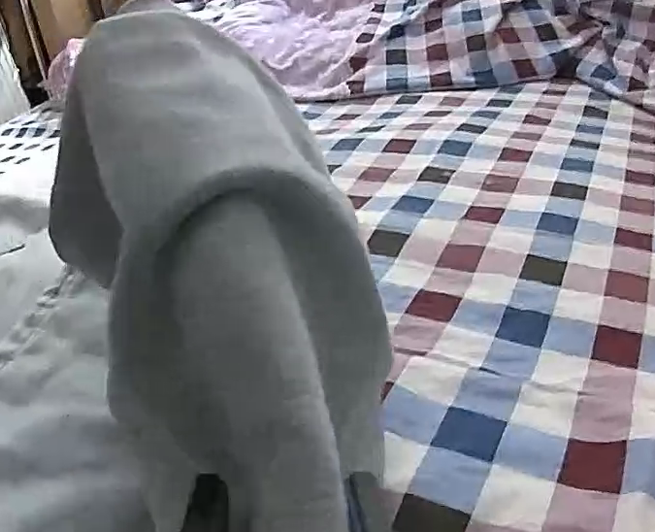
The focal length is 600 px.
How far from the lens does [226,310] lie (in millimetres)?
107

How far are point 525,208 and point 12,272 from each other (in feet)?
1.108

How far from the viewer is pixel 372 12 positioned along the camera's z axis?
764 millimetres

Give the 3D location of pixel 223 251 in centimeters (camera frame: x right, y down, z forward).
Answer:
(-1.9, -0.3, 10.9)

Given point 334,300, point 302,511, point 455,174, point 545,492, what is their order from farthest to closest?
point 455,174 → point 545,492 → point 334,300 → point 302,511

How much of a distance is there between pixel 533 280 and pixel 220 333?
0.253m

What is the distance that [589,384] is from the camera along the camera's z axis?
24.8cm

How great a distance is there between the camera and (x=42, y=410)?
22.3 cm

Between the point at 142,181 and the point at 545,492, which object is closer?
the point at 142,181

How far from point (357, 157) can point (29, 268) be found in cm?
28.0

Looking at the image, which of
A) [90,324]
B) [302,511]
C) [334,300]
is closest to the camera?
[302,511]

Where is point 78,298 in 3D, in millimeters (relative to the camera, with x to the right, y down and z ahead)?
(-121, 14, 274)

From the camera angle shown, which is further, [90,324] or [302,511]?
[90,324]

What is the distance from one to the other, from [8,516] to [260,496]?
137mm

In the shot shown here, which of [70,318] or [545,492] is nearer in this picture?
[545,492]

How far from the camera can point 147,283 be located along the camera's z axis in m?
0.113

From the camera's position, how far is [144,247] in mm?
110

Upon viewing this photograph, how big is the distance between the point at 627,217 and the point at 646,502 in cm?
23.3

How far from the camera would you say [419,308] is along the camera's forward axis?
315 millimetres

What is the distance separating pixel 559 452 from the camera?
0.202 m

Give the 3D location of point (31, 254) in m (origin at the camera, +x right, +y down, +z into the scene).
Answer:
(-0.198, -0.011, 0.368)

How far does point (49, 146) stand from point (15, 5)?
87.1cm

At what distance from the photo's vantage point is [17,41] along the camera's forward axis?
1404 mm
